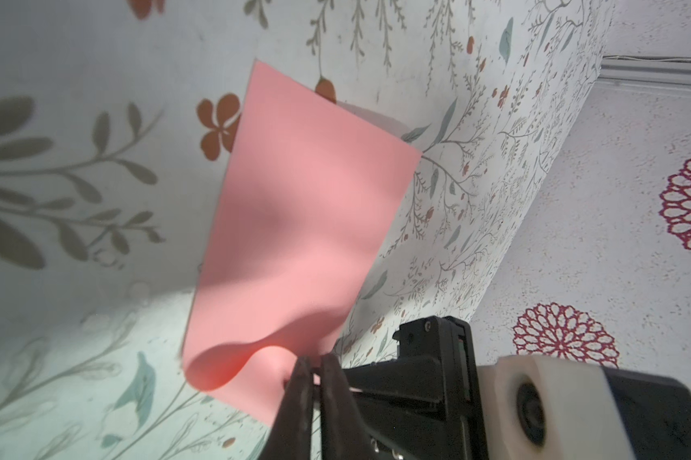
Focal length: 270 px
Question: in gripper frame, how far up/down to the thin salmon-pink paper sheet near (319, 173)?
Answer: 5.3 centimetres up.

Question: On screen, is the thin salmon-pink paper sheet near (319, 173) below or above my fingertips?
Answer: Above.

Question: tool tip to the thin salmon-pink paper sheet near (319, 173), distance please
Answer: About 6.7 centimetres.

